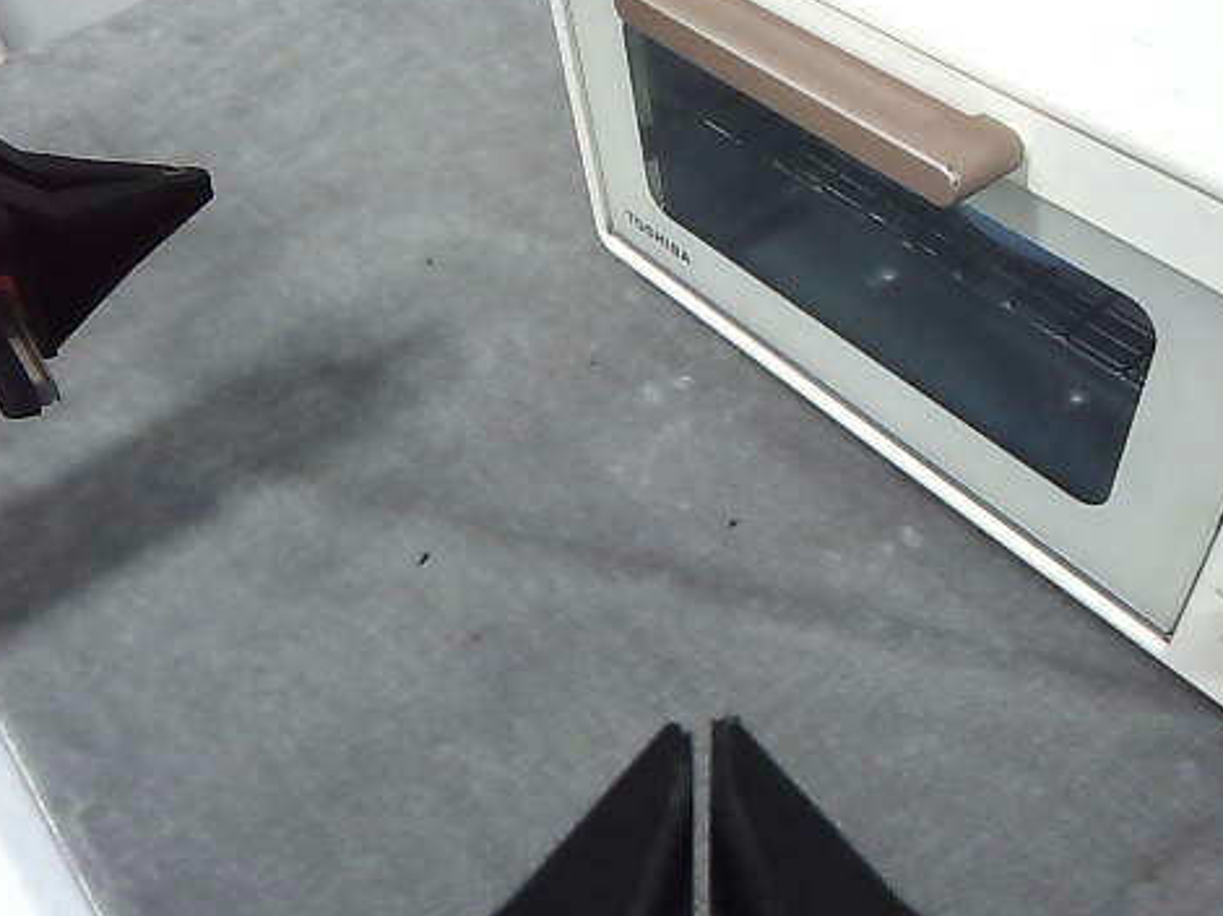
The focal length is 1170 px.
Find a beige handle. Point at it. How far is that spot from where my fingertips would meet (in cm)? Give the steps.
Where the fingertips would meet: at (704, 761), depth ~ 12.3 cm
Beige handle: at (943, 152), depth ~ 29.1 cm
Ahead = object depth - fingertip depth = 29.1 - 12.3 = 16.8 cm
Right of the fingertips ~ 6.1 cm
Down from the fingertips ~ -11.1 cm
Total distance = sqrt(ahead**2 + right**2 + down**2) = sqrt(16.8**2 + 6.1**2 + (-11.1)**2) = 21.0 cm
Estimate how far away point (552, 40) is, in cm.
68.7
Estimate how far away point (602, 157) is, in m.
0.507
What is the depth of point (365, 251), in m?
0.585
